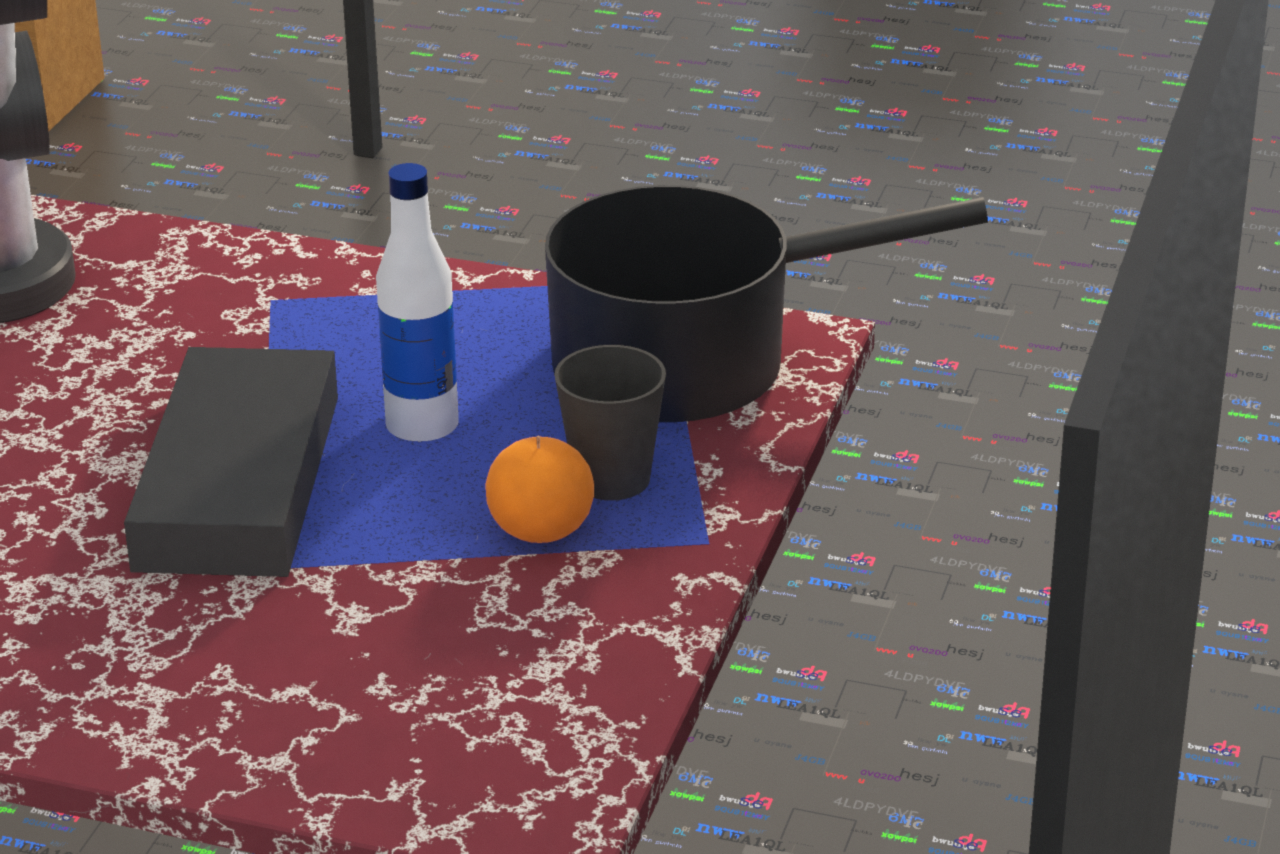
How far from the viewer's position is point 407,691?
2.123m

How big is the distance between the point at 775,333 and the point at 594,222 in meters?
0.193

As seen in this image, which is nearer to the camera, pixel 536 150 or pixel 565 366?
pixel 565 366

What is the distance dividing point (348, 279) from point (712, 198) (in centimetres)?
34.4

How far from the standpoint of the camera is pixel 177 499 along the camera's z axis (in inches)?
88.47

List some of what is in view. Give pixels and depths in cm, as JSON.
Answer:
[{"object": "pot", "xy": [693, 263], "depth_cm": 255.5}, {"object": "cup", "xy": [612, 414], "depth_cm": 226.8}]

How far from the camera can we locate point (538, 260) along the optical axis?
4.141 m

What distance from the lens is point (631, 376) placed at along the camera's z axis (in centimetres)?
233.8

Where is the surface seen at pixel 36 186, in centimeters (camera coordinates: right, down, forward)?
(-88.8, -35.4, 434.0)

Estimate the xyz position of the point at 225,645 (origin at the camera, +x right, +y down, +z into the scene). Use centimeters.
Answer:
(-30.5, 16.1, 217.2)

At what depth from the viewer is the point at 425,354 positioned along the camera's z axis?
2.356 metres

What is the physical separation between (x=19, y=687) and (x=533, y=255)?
6.853ft

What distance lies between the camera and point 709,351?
7.837 feet

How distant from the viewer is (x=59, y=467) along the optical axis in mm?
2373

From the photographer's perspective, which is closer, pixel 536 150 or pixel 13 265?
pixel 13 265

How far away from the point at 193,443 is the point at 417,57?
2456mm

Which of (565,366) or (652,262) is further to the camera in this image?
(652,262)

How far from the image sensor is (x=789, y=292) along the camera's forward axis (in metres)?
4.060
